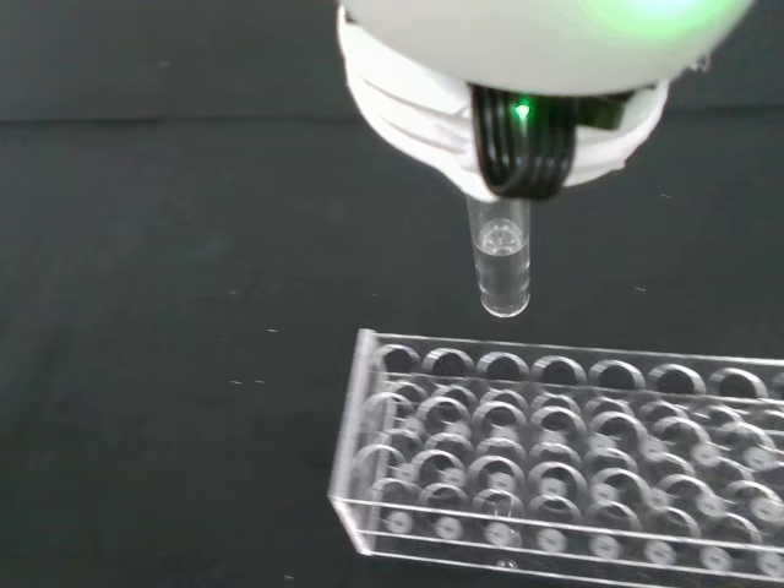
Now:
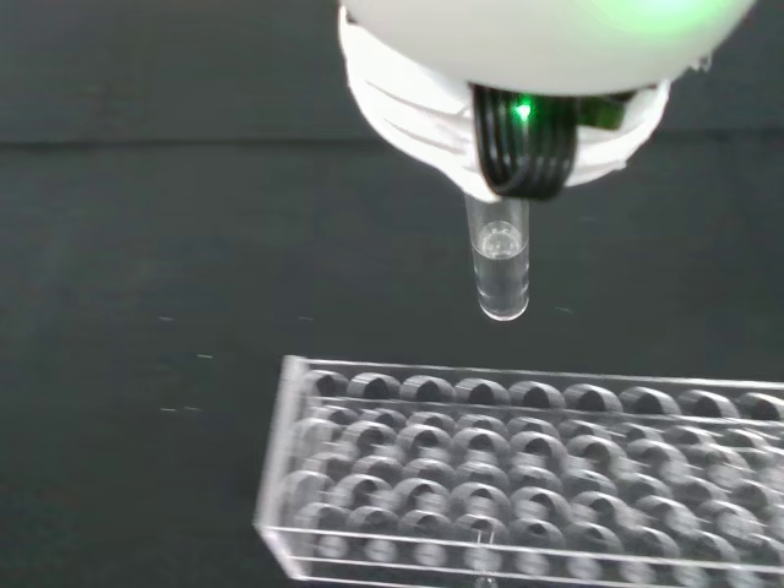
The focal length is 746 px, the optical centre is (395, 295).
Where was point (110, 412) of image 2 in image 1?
[181, 383]
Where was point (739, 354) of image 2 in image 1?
out of view
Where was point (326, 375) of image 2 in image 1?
[392, 351]
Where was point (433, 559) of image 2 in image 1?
[499, 537]
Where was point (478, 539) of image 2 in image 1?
[548, 519]
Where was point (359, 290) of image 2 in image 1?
[424, 268]
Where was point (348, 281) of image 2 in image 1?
[413, 258]
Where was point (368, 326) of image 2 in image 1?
[433, 304]
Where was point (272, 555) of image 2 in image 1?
[340, 528]
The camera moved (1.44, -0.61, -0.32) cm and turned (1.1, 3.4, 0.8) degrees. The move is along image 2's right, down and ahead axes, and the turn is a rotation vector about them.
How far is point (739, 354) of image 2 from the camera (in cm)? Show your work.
In image 1: out of view, so can't triangulate
Depth: about 47.8 cm
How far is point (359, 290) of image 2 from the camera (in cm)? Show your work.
In image 1: (424, 268)
Lens distortion: small
With the camera's turn undone = (424, 268) rotated by (-1.1, -3.4, -0.8) degrees = (379, 282)
Parallax in x = 379 - 359 = 20 px
Pixels from centre = 379 - 395 = -16 px
Depth = (focal length * move right - pixels from centre * move ahead) / parallax = (746 * 1.44 - (-16) * (-0.32)) / 20 = (1074.24 - 5.12) / 20 = 1069.12 / 20 = 53.5 cm
